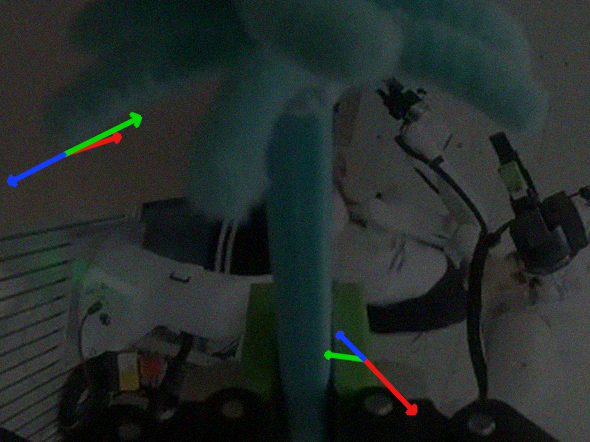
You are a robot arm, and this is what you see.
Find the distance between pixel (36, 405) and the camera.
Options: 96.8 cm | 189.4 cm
96.8 cm
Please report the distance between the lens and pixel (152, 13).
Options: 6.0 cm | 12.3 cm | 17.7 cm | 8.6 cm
8.6 cm
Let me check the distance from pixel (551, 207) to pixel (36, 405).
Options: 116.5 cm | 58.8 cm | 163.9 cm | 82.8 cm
82.8 cm
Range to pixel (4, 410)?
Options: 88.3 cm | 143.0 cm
88.3 cm
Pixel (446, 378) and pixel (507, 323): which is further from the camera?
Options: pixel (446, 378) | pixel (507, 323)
pixel (446, 378)
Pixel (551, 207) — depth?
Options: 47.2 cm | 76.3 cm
76.3 cm
